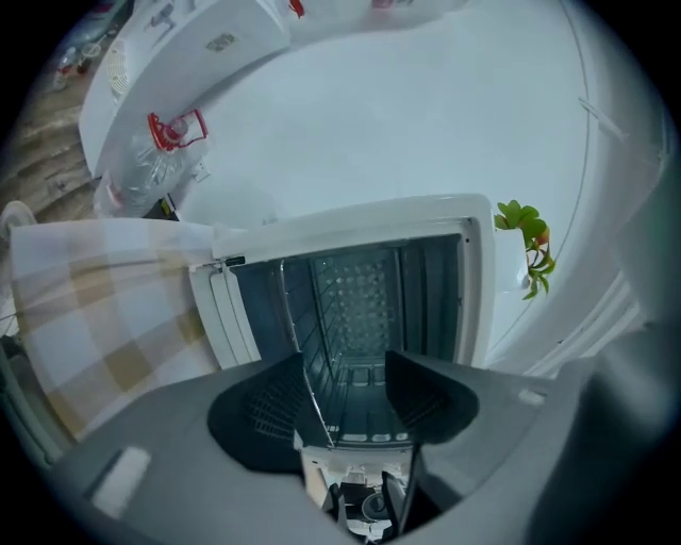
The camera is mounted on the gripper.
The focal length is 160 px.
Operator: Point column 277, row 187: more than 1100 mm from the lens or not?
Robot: nope
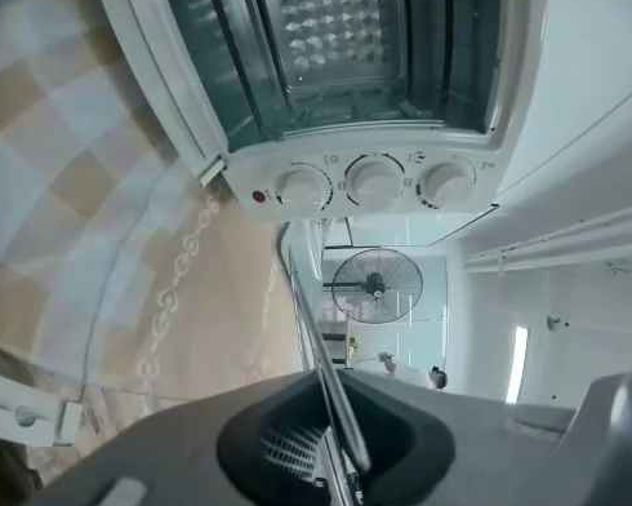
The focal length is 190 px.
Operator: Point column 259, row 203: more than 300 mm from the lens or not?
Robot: nope
